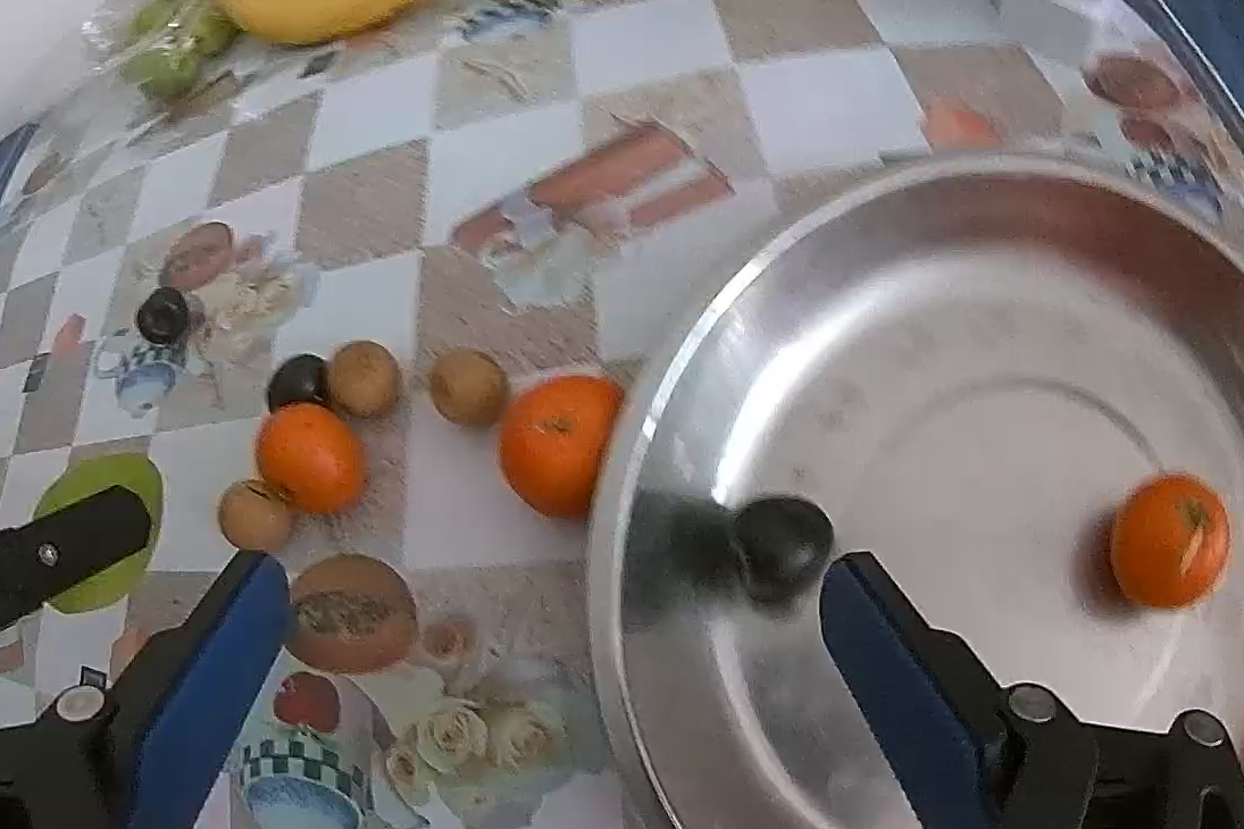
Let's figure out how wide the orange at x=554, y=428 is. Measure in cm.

Just about 2.9 cm.

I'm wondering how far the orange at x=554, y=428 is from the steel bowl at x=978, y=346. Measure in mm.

Around 131 mm.

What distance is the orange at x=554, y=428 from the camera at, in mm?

The orange at x=554, y=428 sits about 180 mm away.

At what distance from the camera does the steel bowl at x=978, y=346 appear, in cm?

Approximately 18.3 cm.

